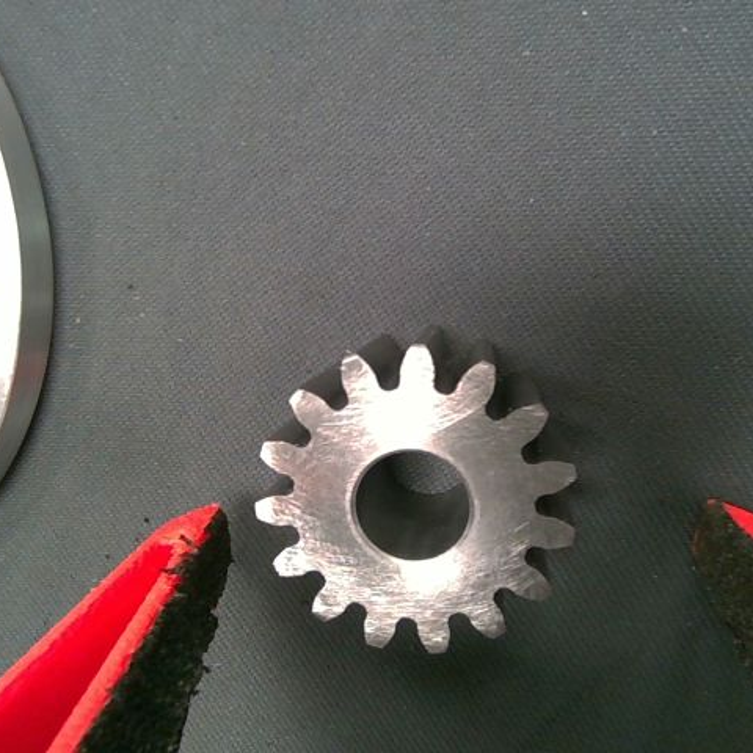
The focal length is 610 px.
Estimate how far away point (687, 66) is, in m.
0.09
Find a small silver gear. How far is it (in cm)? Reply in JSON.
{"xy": [383, 422], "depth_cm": 7.9}
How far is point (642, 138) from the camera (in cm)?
9.0
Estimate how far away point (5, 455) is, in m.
0.11
